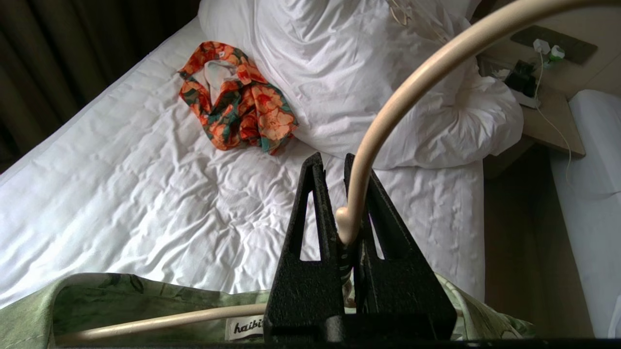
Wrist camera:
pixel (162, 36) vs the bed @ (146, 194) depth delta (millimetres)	1036
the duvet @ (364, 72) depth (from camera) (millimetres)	787
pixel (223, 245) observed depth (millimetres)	704
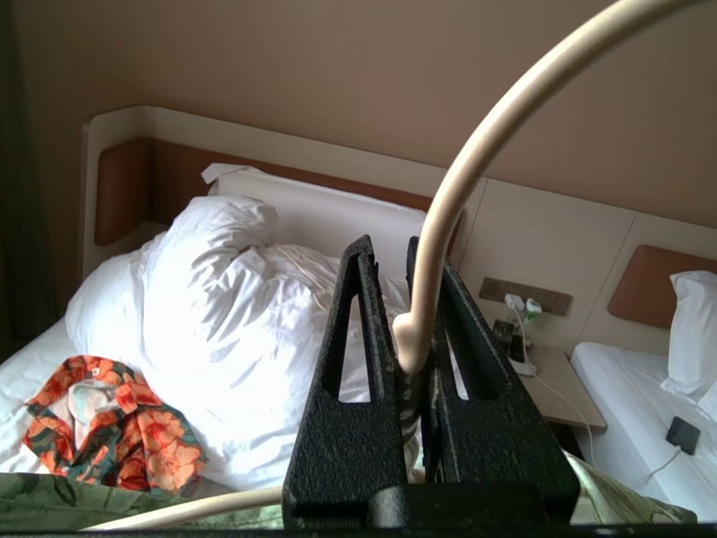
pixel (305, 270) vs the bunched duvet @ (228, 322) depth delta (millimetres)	162
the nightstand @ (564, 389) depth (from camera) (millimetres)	1673
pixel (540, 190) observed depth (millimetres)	1693
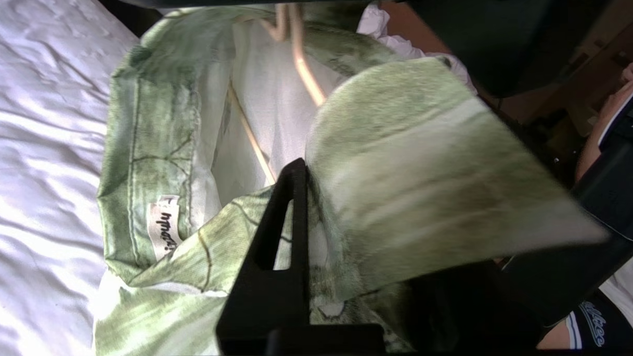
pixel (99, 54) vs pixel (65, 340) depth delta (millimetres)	344
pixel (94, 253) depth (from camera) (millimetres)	423
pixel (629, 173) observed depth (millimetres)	284
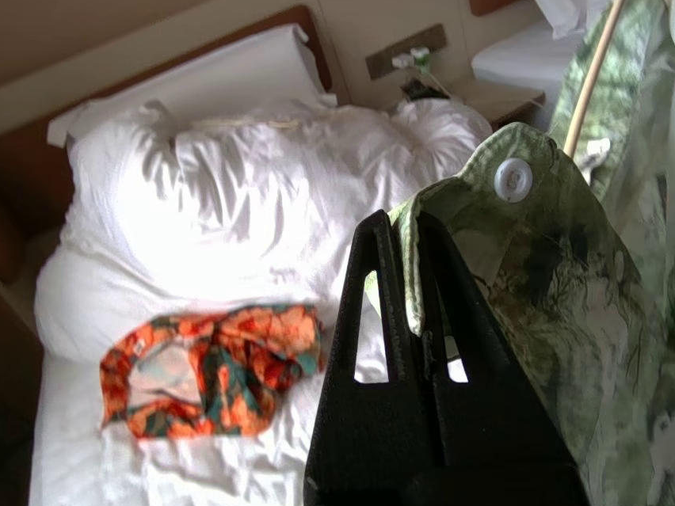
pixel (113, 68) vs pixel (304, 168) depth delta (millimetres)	564
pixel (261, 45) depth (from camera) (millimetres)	1490
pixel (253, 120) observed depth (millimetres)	1045
